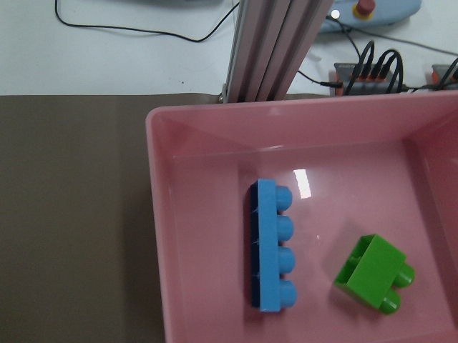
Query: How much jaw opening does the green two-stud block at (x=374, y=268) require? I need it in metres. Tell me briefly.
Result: To grasp the green two-stud block at (x=374, y=268), the gripper must open about 0.060 m.
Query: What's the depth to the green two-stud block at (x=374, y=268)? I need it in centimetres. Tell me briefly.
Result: The distance between the lens and the green two-stud block at (x=374, y=268) is 33.8 cm.
